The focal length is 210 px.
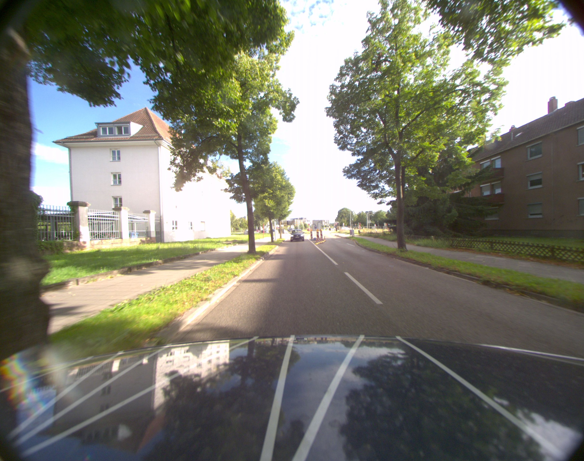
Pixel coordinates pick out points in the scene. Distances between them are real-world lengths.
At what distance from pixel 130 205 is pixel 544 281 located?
31.4 metres

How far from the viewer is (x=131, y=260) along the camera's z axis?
10.3 meters

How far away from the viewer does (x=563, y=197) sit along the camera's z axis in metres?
17.0

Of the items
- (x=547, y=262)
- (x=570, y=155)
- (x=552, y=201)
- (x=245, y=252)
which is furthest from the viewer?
(x=552, y=201)

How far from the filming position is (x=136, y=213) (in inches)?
921

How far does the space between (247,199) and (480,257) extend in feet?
40.5

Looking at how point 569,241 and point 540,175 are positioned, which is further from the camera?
point 540,175

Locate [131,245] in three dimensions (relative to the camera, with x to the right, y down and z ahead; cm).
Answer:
(-1451, 139, 1865)

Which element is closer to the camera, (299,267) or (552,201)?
(299,267)

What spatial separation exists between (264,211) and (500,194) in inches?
1157

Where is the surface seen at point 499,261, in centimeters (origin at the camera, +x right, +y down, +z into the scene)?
(914, 136, 898)

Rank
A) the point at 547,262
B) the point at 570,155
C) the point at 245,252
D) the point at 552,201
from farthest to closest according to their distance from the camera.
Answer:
the point at 552,201, the point at 570,155, the point at 245,252, the point at 547,262

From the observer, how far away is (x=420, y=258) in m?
9.99

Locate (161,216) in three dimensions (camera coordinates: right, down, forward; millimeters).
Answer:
(-14735, -1578, 23245)

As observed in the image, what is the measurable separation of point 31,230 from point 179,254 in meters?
8.06

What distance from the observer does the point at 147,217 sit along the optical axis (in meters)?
21.2

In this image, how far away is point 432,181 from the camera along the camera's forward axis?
1955 cm

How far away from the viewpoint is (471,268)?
7.54m

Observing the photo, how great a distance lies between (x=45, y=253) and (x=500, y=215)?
38.8 metres

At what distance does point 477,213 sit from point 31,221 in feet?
108

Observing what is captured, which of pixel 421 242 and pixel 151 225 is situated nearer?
pixel 421 242

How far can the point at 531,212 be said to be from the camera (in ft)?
63.7

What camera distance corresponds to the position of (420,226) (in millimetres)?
22454
